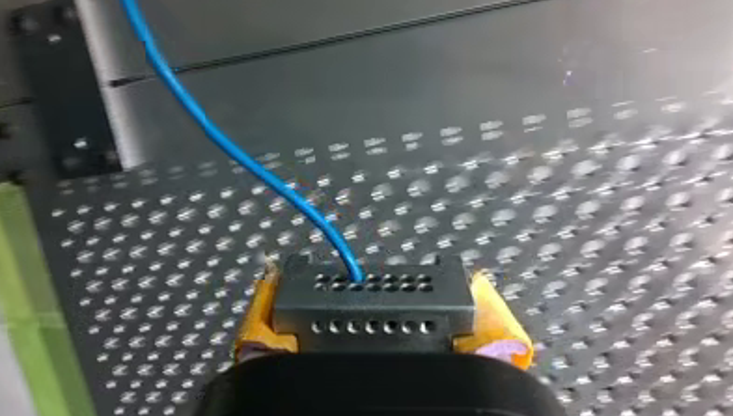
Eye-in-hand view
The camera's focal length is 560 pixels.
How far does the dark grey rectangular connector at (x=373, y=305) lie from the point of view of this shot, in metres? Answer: 0.112
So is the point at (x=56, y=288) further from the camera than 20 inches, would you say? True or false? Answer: false
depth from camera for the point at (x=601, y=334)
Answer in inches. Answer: 11.3
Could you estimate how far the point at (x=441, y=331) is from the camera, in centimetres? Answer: 11.3
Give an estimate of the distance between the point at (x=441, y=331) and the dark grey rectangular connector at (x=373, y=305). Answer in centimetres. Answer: 1.5
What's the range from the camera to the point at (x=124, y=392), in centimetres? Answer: 37.6
